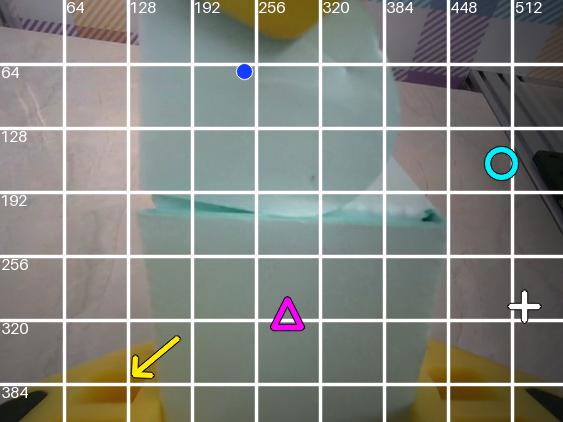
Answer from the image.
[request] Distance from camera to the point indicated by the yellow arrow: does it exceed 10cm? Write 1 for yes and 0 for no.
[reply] 0
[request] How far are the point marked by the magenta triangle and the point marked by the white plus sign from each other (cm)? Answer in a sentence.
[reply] It's about 28.6cm.
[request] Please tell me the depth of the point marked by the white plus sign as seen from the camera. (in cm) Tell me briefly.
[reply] Approximately 27.1cm.
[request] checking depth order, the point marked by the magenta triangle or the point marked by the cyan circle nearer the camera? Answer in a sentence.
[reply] That would be the point marked by the magenta triangle.
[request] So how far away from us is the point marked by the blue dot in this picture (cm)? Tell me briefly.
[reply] Roughly 4.5cm from the viewpoint.
